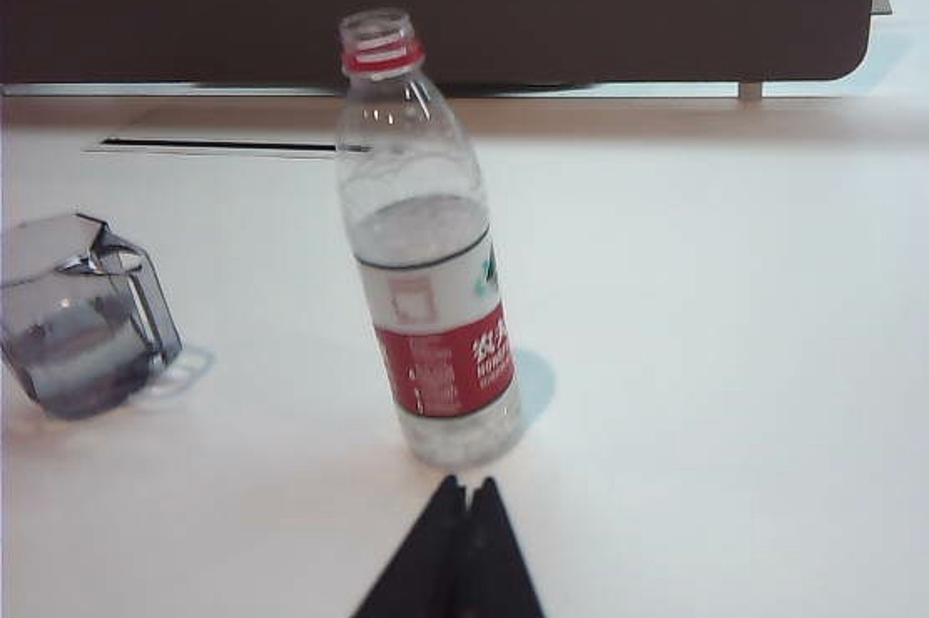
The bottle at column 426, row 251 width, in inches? The true width of the bottle at column 426, row 251 is 2.4 inches.
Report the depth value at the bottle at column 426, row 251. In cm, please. The bottle at column 426, row 251 sits 32.1 centimetres from the camera.
